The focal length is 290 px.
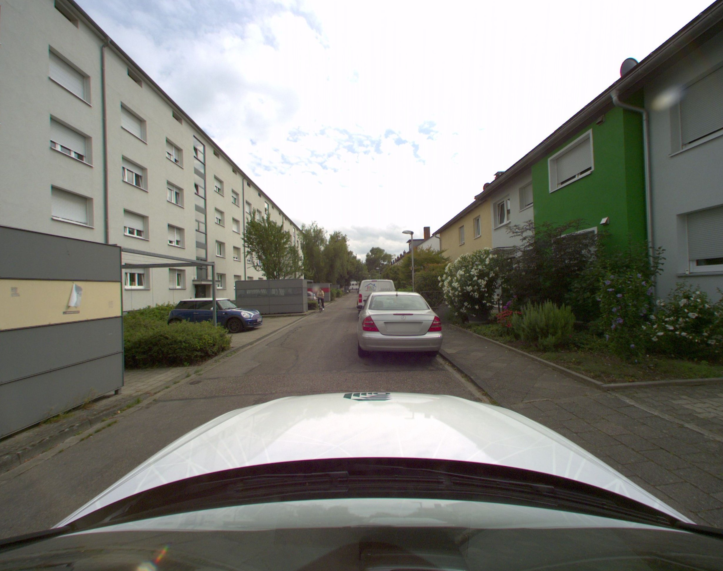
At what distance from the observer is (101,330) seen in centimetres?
418

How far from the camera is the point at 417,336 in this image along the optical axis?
18.1 ft

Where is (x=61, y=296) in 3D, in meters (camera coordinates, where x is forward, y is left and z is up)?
(3.62, 3.78, -0.13)

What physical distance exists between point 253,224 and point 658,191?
22967 mm

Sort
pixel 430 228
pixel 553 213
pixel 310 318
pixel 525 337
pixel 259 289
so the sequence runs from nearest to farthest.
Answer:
pixel 525 337
pixel 553 213
pixel 310 318
pixel 259 289
pixel 430 228

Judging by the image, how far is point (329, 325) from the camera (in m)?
12.1

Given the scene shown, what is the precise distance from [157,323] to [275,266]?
56.7 ft

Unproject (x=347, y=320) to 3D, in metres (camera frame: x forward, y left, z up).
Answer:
(13.37, 0.64, -1.64)

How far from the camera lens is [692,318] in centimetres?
478

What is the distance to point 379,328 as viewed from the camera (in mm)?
5569

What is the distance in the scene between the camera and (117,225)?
14476 millimetres

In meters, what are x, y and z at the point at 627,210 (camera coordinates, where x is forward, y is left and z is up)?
(6.84, -6.42, 1.80)

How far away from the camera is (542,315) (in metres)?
5.77

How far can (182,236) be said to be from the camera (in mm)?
19939

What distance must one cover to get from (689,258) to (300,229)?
49.0 meters

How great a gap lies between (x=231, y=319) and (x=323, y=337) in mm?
4624

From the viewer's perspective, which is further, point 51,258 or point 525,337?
point 525,337

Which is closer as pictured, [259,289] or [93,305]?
[93,305]

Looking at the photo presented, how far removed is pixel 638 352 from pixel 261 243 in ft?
75.4

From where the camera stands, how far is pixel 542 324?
6.12 metres

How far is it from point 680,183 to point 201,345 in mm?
10963

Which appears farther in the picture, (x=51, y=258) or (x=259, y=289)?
(x=259, y=289)

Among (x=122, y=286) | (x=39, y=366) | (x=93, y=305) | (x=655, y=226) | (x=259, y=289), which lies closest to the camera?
(x=39, y=366)
